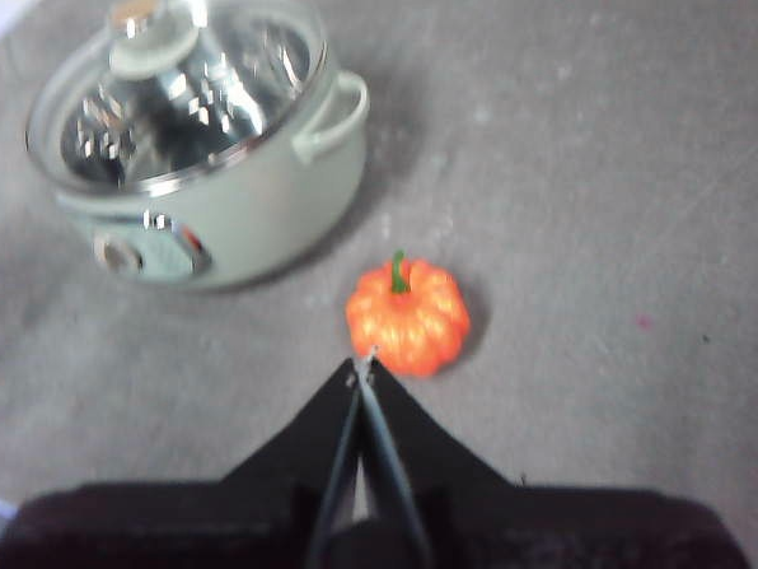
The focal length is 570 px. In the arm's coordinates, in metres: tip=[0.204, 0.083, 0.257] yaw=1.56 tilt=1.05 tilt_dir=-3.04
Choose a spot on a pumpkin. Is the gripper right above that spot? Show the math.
Pumpkin: at (408, 315)
Going straight down, the gripper lands: below the image
Error right in the image ≈ -0.004 m
Error up in the image ≈ 0.138 m
Image right, in the arm's axes = (cos(yaw), sin(yaw)) = (cos(1.56), sin(1.56)) = (0.011, 1.000)
Image up, in the arm's axes = (-sin(yaw), cos(yaw)) = (-1.000, 0.011)
Move = error right × image right + error up × image up = -0.004 × (0.011, 1.000) + 0.138 × (-1.000, 0.011) = (-0.138, -0.002) m
Goal = tip + move = (0.204, 0.083) + (-0.138, -0.002) = (0.066, 0.081) m
Length of the move = √((-0.138)² + (-0.002)²) = 0.138 m
Lined up (within 0.02 m)? 0.138 ≥ 0.02, so no
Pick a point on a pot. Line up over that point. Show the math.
Pot: at (218, 232)
Going straight down, the gripper lands: below the image
Error right in the image ≈ -0.131 m
Error up in the image ≈ 0.200 m
Image right, in the arm's axes = (cos(yaw), sin(yaw)) = (cos(1.56), sin(1.56)) = (0.011, 1.000)
Image up, in the arm's axes = (-sin(yaw), cos(yaw)) = (-1.000, 0.011)
Move = error right × image right + error up × image up = -0.131 × (0.011, 1.000) + 0.200 × (-1.000, 0.011) = (-0.201, -0.129) m
Goal = tip + move = (0.204, 0.083) + (-0.201, -0.129) = (0.003, -0.046) m
Length of the move = √((-0.201)² + (-0.129)²) = 0.239 m
Lined up to begin with (within 0.02 m)? 0.239 ≥ 0.02, so no
